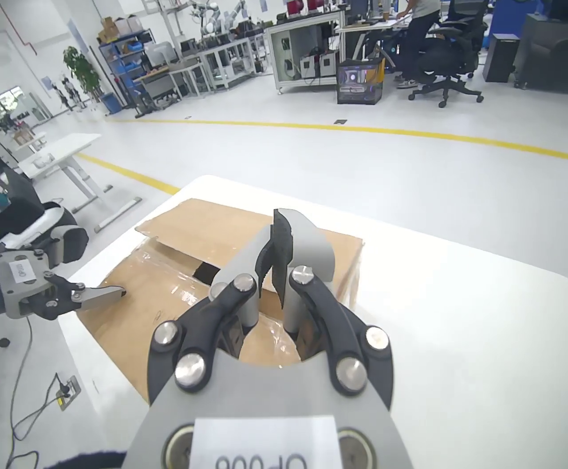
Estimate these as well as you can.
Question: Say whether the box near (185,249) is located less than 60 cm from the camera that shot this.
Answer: yep

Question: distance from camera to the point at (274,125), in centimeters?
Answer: around 253 cm

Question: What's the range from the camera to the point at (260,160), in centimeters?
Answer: around 200 cm

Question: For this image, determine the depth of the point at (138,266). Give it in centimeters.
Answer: around 30 cm

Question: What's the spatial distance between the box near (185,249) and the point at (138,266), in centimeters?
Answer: around 9 cm

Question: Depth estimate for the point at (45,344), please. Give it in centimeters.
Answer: around 110 cm

